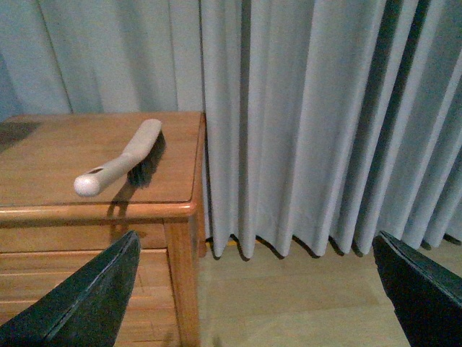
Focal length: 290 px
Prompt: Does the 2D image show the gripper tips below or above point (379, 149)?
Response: In the 2D image, the gripper tips are below point (379, 149).

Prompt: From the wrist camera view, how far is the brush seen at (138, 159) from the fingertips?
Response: About 0.353 m from the brush seen at (138, 159).

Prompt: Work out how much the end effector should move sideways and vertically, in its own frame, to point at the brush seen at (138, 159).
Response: You'd move 0.143 m to the left and 0.118 m down.

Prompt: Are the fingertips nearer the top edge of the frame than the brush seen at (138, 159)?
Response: No.

